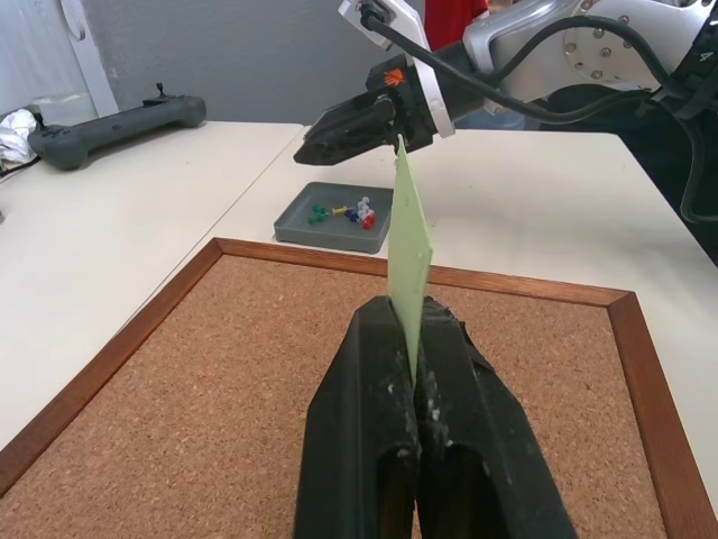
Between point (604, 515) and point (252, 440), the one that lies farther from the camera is point (252, 440).
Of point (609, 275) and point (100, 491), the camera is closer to point (100, 491).
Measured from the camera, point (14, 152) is fifty-four centimetres away.
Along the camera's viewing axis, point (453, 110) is thirty centimetres out.
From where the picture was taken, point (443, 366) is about seven centimetres away.
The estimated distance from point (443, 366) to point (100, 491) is eighteen centimetres.
